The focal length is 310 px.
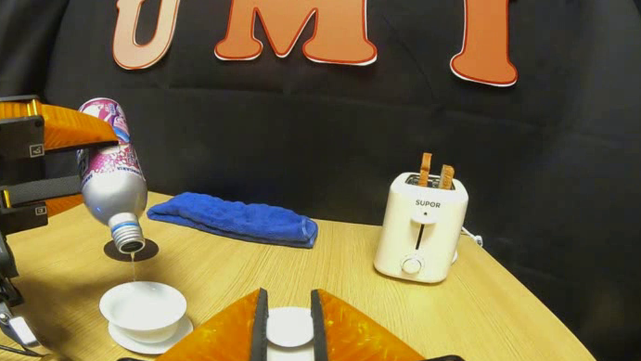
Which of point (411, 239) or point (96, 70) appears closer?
point (411, 239)

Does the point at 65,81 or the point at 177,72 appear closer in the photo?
the point at 177,72

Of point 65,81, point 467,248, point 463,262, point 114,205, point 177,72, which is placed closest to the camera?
point 114,205

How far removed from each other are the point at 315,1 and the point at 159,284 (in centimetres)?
63.2

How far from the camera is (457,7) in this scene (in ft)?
1.46

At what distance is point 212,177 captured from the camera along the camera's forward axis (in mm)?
693

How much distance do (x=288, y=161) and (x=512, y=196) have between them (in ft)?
1.62

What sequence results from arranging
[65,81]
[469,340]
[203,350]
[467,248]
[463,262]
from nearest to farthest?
[203,350]
[469,340]
[463,262]
[467,248]
[65,81]

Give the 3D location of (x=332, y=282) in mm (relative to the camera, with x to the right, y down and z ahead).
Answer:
(21, 171, 416)

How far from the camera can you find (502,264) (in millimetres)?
566

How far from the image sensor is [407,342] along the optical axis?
273 mm

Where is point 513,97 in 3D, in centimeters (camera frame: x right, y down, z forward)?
(38.1, -17.0, 46.5)

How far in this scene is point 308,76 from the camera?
576 mm

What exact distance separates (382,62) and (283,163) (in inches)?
12.63

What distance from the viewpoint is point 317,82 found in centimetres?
57.5

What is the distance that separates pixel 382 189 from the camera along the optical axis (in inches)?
24.06

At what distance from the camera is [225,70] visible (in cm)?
61.3

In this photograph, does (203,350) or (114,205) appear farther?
(114,205)

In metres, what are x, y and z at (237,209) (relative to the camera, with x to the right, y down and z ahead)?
(-0.184, 0.075, 0.645)

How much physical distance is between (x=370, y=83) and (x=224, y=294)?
49.0 centimetres

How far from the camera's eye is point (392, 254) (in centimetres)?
41.5

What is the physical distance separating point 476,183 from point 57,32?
4.949ft

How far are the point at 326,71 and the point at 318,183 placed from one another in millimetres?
266
